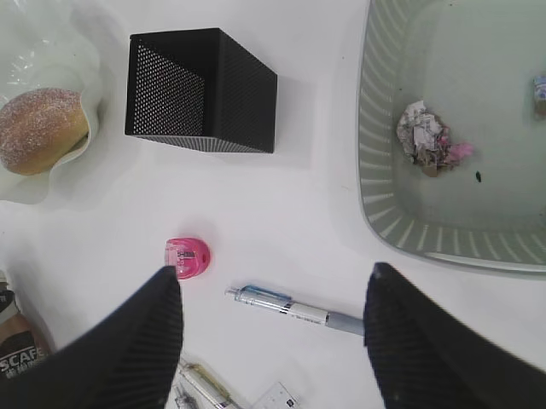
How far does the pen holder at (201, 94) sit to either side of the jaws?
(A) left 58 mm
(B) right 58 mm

(A)

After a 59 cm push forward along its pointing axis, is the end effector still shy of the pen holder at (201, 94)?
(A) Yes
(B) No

(B)

